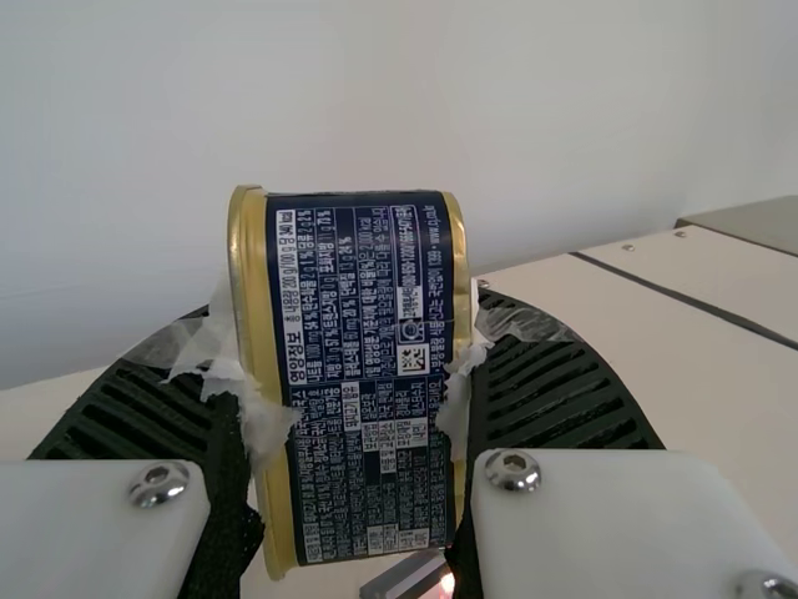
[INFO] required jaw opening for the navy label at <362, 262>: 3 centimetres
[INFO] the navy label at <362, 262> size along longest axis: 8 centimetres
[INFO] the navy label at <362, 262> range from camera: 10 centimetres
